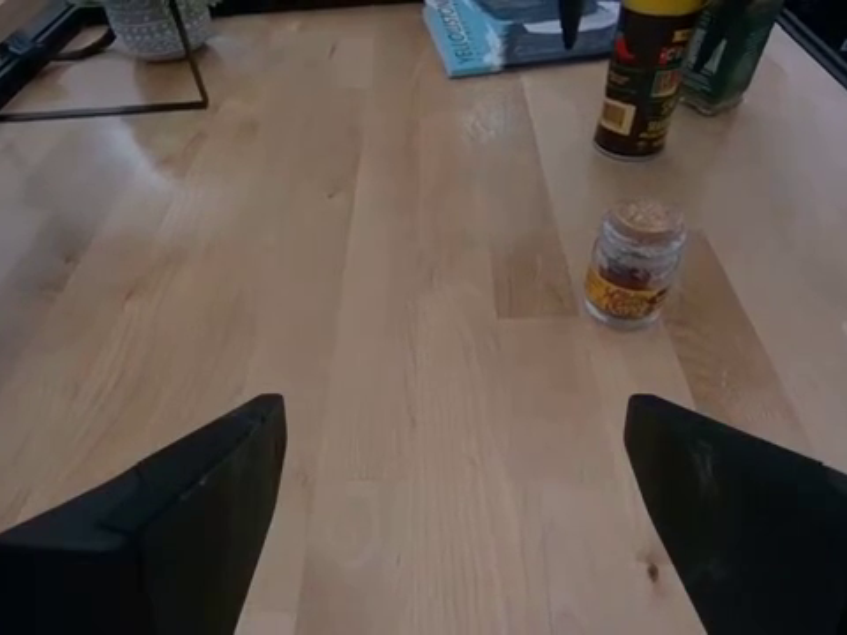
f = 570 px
Query: In the picture, does the path from the small cork-topped jar located at column 632, row 272 to the green-lidded jar located at column 717, row 67 go down or up?
Result: up
Query: In this wrist-camera image, is the small cork-topped jar located at column 632, row 272 farther from the camera than the green-lidded jar located at column 717, row 67 or closer to it?
Result: closer
Query: left or right: which way should the green-lidded jar located at column 717, row 67 move to be centred horizontally in the shot?
Result: left
Query: To line up with the small cork-topped jar located at column 632, row 272, should the gripper head left or head right?
Result: right
